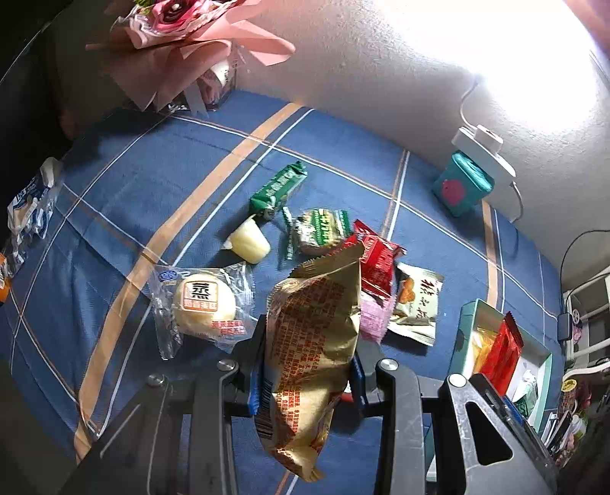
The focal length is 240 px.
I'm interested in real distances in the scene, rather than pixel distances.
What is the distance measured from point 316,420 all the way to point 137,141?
45.4 centimetres

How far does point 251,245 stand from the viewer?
219 millimetres

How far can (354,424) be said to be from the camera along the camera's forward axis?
18.7 centimetres

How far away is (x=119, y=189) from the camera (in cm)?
24.6

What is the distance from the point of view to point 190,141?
301mm

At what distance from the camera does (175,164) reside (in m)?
0.277

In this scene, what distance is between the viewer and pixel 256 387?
73 mm

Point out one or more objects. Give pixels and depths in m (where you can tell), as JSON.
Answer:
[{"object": "gold snack packet", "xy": [313, 335], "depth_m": 0.082}, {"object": "blue checked cloth", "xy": [152, 182], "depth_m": 0.259}, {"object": "jelly cup", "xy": [250, 241], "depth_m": 0.217}, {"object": "wrapped bun", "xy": [203, 304], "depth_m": 0.169}, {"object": "green biscuit packet", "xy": [278, 188], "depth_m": 0.234}, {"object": "pink flower bouquet", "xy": [183, 34]}]

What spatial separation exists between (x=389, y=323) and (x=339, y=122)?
357mm

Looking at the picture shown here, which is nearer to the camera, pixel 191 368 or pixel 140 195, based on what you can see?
pixel 191 368

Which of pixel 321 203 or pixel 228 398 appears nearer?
pixel 228 398

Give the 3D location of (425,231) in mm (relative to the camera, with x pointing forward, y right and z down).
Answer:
(299, 173, -43)

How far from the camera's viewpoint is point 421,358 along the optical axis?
225mm

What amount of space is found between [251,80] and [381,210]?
375 millimetres

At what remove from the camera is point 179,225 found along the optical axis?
241 millimetres

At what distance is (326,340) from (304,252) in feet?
0.557

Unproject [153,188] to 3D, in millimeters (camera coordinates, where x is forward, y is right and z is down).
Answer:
(256, -201, -98)

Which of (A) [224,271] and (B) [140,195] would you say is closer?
(A) [224,271]
